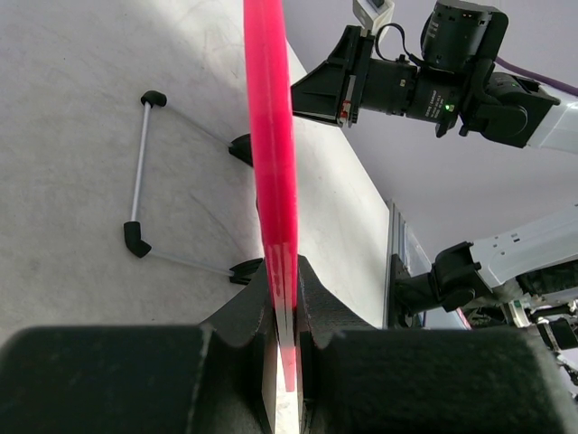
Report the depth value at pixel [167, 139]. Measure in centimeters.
The camera is 31.3 cm from pixel [167, 139].
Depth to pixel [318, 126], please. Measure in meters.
I'd say 0.654 m.
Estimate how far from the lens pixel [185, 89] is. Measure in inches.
14.3 in, roughly.
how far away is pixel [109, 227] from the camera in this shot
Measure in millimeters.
The depth is 236 mm.
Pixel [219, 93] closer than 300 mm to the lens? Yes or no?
no
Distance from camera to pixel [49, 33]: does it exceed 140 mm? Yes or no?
yes
